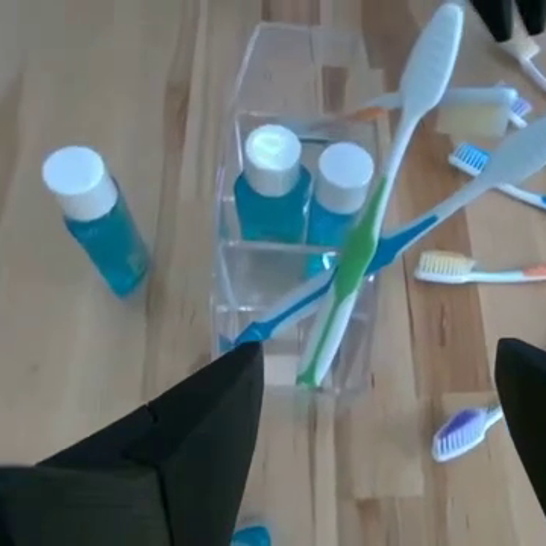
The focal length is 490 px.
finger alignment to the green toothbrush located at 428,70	Right 0.6 inches / up 2.4 inches.
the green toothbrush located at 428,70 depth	5.9 inches.
